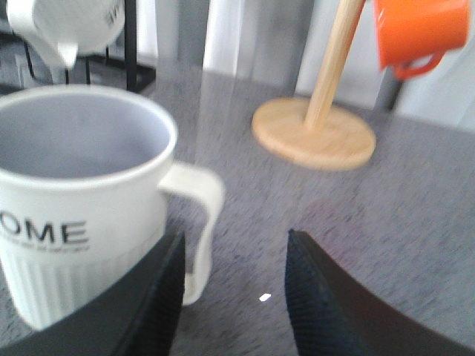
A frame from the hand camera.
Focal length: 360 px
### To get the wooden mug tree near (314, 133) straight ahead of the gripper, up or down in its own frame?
down

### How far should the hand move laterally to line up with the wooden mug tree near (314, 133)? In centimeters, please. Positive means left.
-7.7

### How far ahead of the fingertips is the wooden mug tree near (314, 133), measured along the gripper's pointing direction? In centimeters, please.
27.1

